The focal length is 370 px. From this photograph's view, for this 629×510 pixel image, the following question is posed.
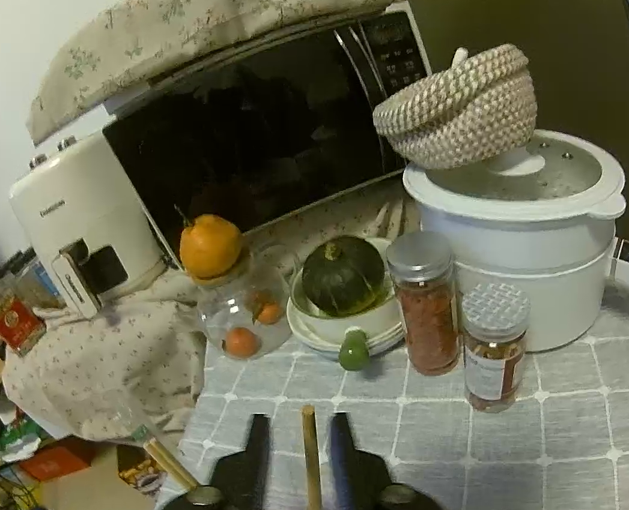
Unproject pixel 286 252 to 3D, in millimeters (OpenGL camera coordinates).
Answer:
(-43, 4, -564)

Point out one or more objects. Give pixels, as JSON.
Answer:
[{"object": "wooden chopstick", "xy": [310, 467]}]

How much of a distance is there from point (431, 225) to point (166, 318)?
42.8 centimetres

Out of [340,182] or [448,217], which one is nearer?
[448,217]

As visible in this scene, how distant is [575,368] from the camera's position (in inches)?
11.85

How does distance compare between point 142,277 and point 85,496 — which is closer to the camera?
point 142,277

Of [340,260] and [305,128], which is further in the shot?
[305,128]

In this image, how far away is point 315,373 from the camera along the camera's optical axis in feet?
1.392

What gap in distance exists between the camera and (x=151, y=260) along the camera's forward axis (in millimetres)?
603

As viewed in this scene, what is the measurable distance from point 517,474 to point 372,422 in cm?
15.8

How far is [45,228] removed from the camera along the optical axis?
49.6 cm

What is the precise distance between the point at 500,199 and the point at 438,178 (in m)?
0.076

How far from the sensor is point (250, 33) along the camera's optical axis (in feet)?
1.340

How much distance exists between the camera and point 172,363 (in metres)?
0.591

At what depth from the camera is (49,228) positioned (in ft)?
1.630

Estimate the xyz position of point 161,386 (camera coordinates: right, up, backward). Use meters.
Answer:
(-0.282, -0.232, -0.607)

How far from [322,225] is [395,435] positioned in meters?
0.336

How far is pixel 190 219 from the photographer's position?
501 mm
